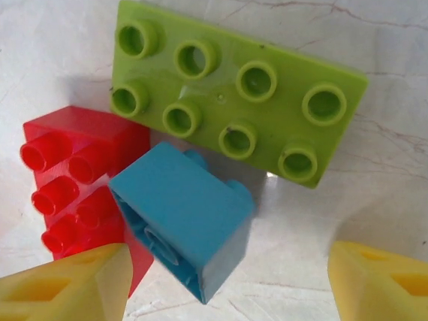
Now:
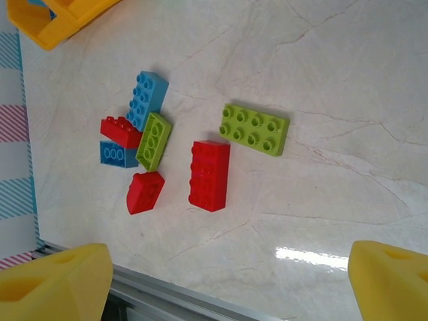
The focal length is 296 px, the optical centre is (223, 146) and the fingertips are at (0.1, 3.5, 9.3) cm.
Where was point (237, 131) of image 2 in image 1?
[183, 108]
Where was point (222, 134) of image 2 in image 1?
[125, 112]
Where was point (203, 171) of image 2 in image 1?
[81, 219]
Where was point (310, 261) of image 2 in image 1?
out of view
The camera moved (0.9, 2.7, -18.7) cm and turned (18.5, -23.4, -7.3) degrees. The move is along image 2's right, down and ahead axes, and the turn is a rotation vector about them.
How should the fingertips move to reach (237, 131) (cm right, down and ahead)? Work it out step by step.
Match in image 1: (183, 108)
Lens distortion: small
Without the rotation = (183, 108) rotated by (-18.5, 23.4, 7.3) degrees = (306, 209)
Shift in y = 209 - 131 = 78 px
Pixels from centre = 209 - 146 = 63 px
Depth = (focal length * move down - pixels from centre * move ahead) / shift = (296 * 2.7 - 63 * (-18.7)) / 78 = (799.2 - (-1178.1)) / 78 = 1977.3 / 78 = 25.3 cm
Right of the camera = (x - centre x) * depth / focal length = (237 - 223) * 25.3 / 296 = 1.2 cm
Down from the camera = (y - centre y) * depth / focal length = (131 - 146) * 25.3 / 296 = -1.3 cm
Offset = (right, down, depth) - fingertips = (1.2, -1.3, 25.3) - (0.1, 3.5, 9.3) = (1.1, -4.8, 16.0) cm
Would the fingertips close on that exact spot? no
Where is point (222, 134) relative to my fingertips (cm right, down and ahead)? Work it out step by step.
Match in image 1: (125, 112)
Lens distortion: small
Without the rotation = (125, 112) rotated by (-18.5, 23.4, 7.3) degrees = (248, 205)
Shift in y = 205 - 134 = 71 px
Pixels from centre = 205 - 146 = 59 px
Depth = (focal length * move down - pixels from centre * move ahead) / shift = (296 * 2.7 - 59 * (-18.7)) / 71 = (799.2 - (-1103.3)) / 71 = 1902.5 / 71 = 26.8 cm
Right of the camera = (x - centre x) * depth / focal length = (222 - 223) * 26.8 / 296 = -0.1 cm
Down from the camera = (y - centre y) * depth / focal length = (134 - 146) * 26.8 / 296 = -1.1 cm
Offset = (right, down, depth) - fingertips = (-0.1, -1.1, 26.8) - (0.1, 3.5, 9.3) = (-0.2, -4.6, 17.5) cm
Would the fingertips close on that exact spot? no
